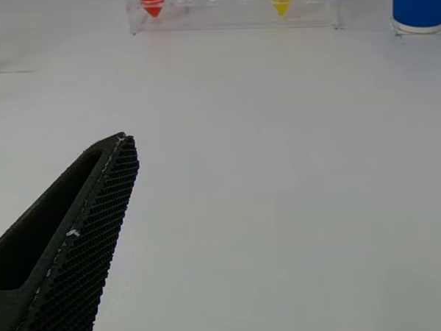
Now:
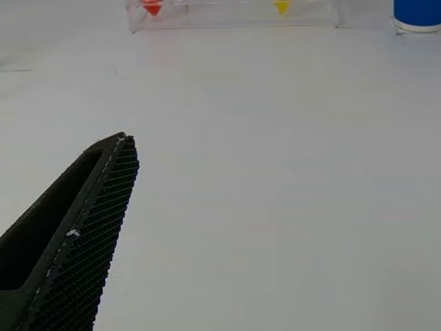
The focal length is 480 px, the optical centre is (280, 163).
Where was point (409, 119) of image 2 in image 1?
[408, 119]
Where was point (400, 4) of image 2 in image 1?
[399, 6]
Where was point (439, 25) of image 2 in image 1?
[438, 26]
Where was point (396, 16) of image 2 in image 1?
[395, 17]
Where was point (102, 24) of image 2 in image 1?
[103, 26]
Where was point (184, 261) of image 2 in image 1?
[185, 260]
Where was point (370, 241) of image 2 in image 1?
[368, 240]
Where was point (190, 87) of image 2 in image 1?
[190, 88]
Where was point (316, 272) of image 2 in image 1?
[315, 271]
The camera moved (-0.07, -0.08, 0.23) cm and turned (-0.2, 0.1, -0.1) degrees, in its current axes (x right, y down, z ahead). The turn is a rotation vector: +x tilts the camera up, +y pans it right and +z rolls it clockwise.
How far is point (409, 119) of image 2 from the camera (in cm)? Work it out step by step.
In image 1: (408, 119)
Lens distortion: small
Without the rotation = (408, 119) rotated by (0.2, -0.1, 0.1) degrees = (407, 118)
Disparity in x = 407 - 409 = -2 px, too small to triangulate
Depth by eye ~ 37.8 cm
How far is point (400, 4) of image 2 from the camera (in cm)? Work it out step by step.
In image 1: (399, 6)
Lens distortion: small
Without the rotation = (399, 6) rotated by (0.2, -0.1, 0.1) degrees = (399, 4)
Disparity in x = 399 - 400 = -1 px, too small to triangulate
Depth by eye ~ 50.4 cm
